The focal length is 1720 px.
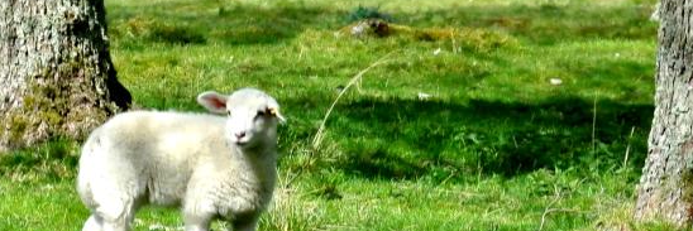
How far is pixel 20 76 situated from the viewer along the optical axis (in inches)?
598

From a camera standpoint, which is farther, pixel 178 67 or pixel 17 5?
pixel 178 67

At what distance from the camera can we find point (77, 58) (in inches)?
600

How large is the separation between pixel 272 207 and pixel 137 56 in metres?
8.92

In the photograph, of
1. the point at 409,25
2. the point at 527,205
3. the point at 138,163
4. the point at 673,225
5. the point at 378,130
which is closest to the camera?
the point at 138,163

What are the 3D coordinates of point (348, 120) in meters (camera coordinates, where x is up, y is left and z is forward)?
(-0.05, -0.02, 17.27)

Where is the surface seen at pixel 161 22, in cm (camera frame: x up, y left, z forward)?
(139, 274, 2562)

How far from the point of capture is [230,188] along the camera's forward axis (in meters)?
8.88

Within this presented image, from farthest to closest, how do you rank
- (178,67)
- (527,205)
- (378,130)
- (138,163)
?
(178,67), (378,130), (527,205), (138,163)

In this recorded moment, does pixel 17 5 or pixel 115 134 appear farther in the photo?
pixel 17 5

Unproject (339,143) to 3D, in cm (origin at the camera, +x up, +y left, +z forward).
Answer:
(-26, 6, 1635)

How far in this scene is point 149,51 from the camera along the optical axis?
72.4 ft

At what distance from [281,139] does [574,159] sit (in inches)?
110

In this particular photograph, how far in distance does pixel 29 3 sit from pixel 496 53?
28.3 feet

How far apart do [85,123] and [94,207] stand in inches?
243

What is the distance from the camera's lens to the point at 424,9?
29075 mm

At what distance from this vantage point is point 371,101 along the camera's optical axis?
1848cm

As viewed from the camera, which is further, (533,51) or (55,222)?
(533,51)

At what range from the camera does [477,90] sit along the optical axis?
19.8 m

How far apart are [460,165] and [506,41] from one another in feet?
23.4

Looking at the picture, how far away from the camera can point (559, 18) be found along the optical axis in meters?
27.2

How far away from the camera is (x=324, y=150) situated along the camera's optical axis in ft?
52.3

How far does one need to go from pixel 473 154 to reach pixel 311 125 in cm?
166
